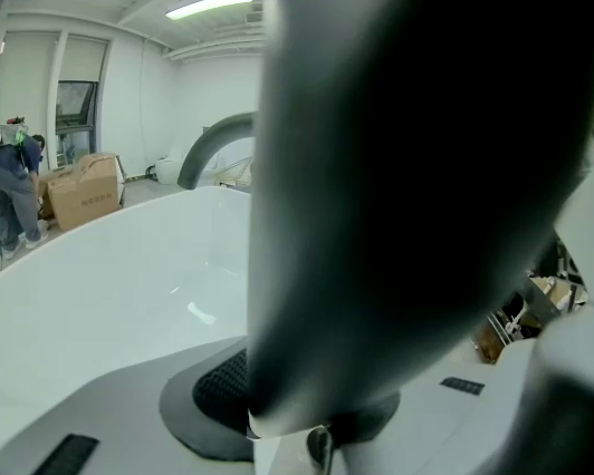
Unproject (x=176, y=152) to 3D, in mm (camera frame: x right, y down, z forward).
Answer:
(-2070, -1592, 2409)

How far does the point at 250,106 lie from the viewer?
7.588 ft

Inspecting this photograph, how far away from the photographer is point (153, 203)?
1.809 feet

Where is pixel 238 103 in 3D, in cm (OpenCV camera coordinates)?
(-88.3, -224.6, 229.7)

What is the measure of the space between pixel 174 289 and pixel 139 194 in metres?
2.163

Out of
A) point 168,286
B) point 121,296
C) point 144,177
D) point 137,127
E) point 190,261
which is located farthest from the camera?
point 144,177

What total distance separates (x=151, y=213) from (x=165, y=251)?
192mm

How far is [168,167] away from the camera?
226.2cm

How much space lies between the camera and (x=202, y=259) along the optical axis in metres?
0.887

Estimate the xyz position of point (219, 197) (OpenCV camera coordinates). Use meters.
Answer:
(-0.454, -0.244, 0.927)

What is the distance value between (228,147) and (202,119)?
76.4 cm

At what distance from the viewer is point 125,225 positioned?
17.17 inches

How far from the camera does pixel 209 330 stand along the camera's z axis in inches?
23.45

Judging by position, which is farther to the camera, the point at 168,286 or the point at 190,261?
the point at 190,261

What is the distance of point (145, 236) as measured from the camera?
52.9 centimetres

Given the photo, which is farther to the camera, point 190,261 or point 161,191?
point 161,191

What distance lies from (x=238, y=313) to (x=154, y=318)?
1.293 ft

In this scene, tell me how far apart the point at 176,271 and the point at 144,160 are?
3.154 meters

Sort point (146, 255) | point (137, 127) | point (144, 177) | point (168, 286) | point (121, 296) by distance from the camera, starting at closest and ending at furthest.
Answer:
point (121, 296) → point (146, 255) → point (168, 286) → point (137, 127) → point (144, 177)

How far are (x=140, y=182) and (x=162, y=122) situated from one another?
127.1 cm

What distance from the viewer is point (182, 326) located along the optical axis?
1.839ft

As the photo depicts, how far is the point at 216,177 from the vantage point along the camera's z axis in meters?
2.510

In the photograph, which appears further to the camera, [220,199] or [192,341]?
[220,199]
